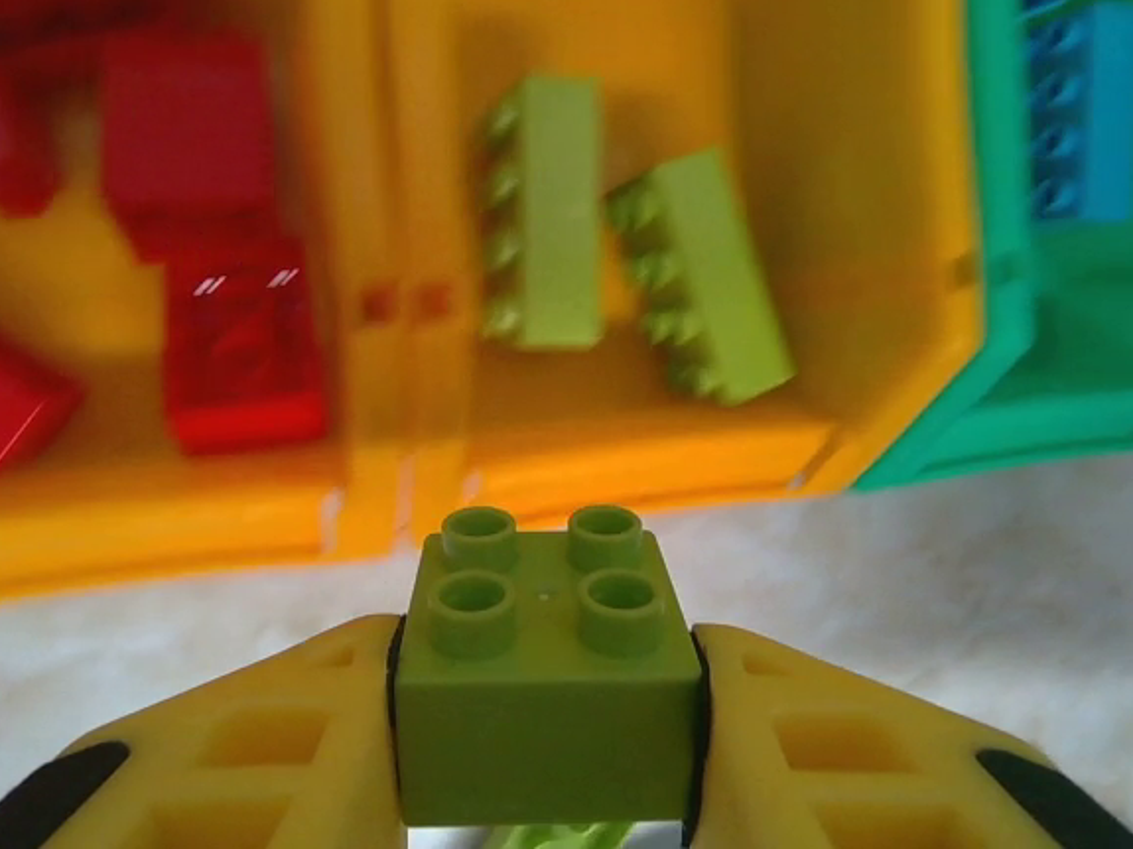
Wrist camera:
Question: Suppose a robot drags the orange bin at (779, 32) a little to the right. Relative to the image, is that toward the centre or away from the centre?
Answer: away from the centre

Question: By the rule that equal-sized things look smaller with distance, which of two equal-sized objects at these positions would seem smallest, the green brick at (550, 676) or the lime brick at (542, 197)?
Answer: the lime brick

